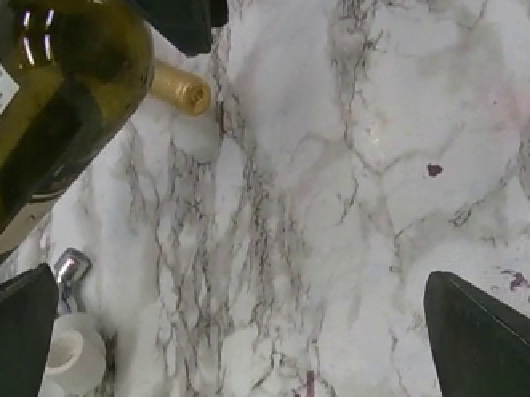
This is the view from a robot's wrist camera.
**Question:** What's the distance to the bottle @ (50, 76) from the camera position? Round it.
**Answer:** Looks like 25 centimetres.

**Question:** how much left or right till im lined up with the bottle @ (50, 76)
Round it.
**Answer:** Should be 8 centimetres left.

